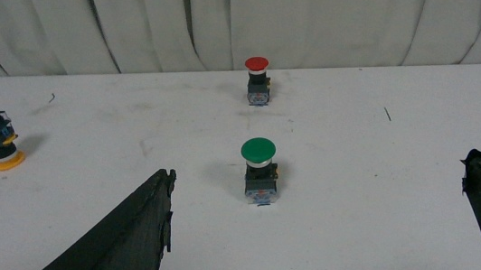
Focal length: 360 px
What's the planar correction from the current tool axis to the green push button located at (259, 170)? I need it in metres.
0.027 m to the left; 0.203 m down
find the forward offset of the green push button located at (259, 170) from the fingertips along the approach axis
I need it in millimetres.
221 mm
